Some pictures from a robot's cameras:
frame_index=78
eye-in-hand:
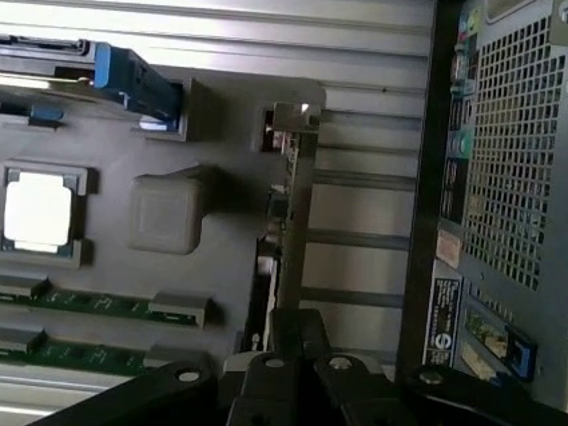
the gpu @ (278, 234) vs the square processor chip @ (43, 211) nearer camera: gpu
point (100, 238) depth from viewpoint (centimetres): 34.4
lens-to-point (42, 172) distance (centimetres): 32.6
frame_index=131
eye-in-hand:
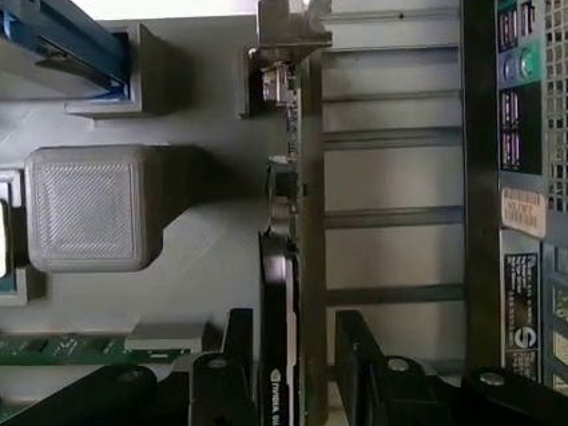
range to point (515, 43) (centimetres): 22.3
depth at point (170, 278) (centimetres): 25.9
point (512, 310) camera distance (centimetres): 25.6
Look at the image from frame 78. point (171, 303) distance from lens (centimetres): 33.0
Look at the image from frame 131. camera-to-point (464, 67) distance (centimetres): 23.9
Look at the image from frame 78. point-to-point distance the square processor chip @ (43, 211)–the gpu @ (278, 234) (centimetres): 15.9
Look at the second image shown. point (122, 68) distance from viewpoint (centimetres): 20.8
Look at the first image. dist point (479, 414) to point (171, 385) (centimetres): 5.6
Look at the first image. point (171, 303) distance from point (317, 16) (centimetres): 20.7
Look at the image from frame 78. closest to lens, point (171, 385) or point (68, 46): point (171, 385)
